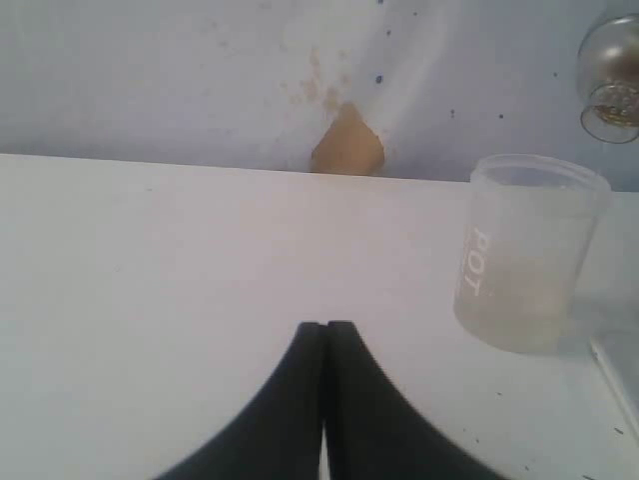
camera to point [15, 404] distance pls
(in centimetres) Roughly 33.7cm.
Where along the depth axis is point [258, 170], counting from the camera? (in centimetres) Point [258, 170] sits about 68.1cm away.
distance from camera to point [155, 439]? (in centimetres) The depth is 31.7cm.
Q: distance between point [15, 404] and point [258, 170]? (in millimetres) They're about 413mm apart.
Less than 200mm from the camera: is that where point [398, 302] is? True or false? false
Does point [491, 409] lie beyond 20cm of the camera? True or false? true
